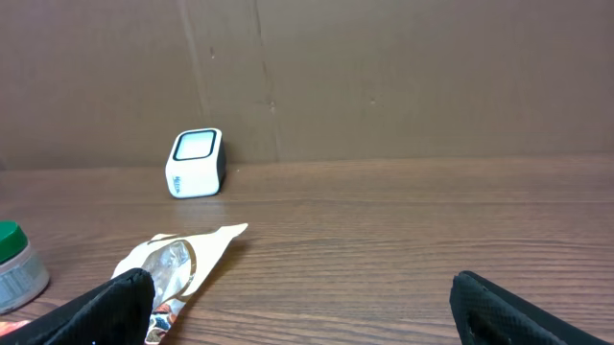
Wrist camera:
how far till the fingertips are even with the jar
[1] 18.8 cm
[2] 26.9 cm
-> [1]
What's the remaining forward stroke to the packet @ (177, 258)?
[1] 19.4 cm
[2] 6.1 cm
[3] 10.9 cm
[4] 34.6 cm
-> [1]
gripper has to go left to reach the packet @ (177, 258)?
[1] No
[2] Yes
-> [2]
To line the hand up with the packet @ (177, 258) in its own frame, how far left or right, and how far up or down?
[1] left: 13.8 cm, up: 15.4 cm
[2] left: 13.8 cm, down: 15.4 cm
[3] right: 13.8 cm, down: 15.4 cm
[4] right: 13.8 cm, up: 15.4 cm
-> [2]
